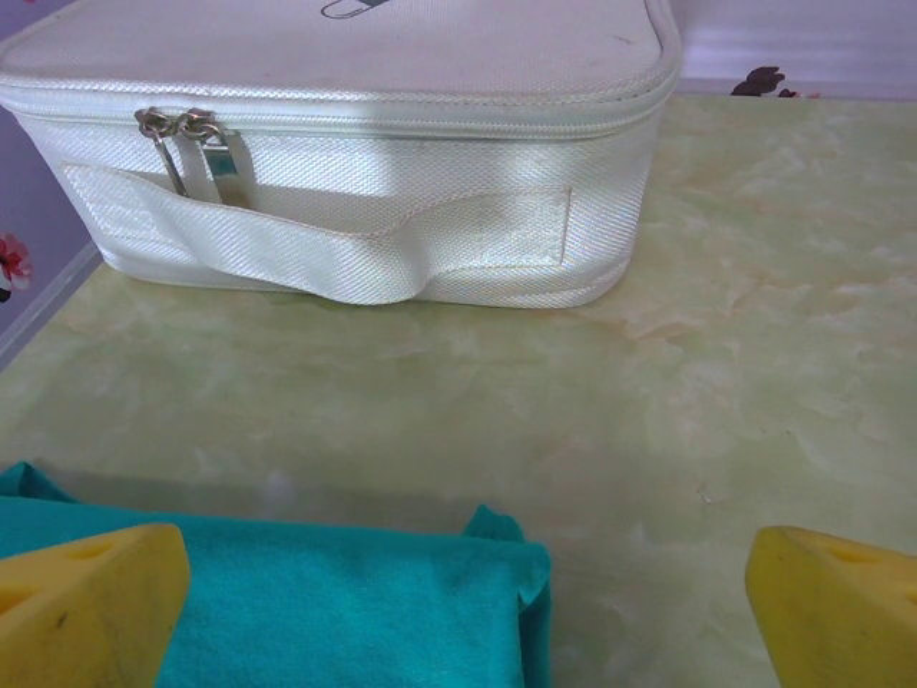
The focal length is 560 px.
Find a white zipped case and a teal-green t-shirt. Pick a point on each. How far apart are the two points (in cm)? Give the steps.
White zipped case: pixel (357, 142), depth ≈ 18.2 cm
Teal-green t-shirt: pixel (287, 609), depth ≈ 12.6 cm
Offset across the image ≈ 12.5 cm
Depth offset = 18.2 - 12.6 = 5.6 cm
Total distance = √(offset across the image² + depth offset²) = √(12.5² + 5.6²) = 13.7 cm
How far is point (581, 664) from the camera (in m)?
0.15
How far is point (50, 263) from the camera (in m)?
0.30
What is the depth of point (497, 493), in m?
0.18
